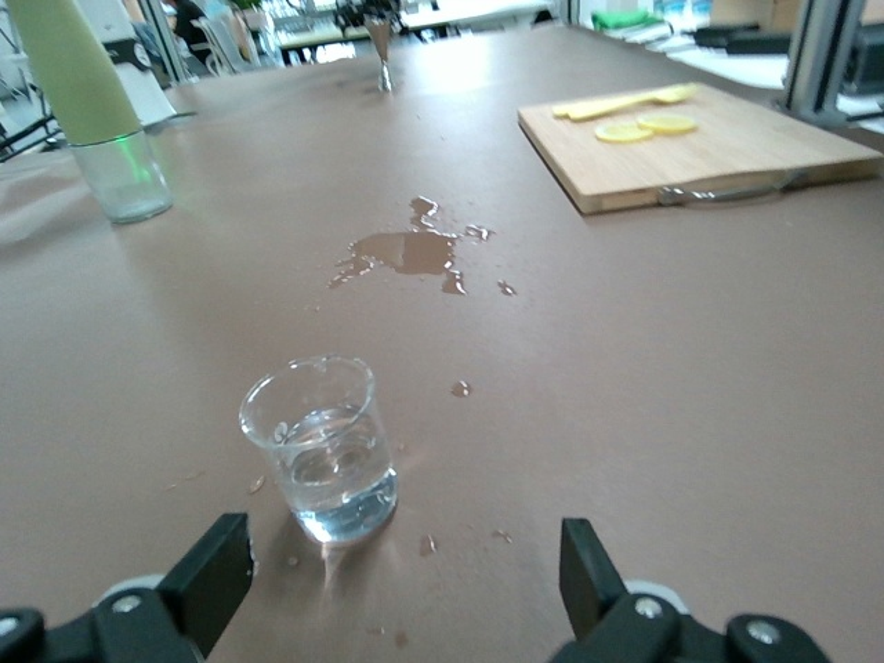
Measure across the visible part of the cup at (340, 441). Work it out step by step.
True size ≈ 4.5 cm
Opposite edges: (277, 480), (379, 418)
Size in the image = √((379 − 277)² + (480 − 418)²) = 119 px
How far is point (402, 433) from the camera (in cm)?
25.4
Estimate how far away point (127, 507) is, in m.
0.236
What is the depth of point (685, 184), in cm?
42.2
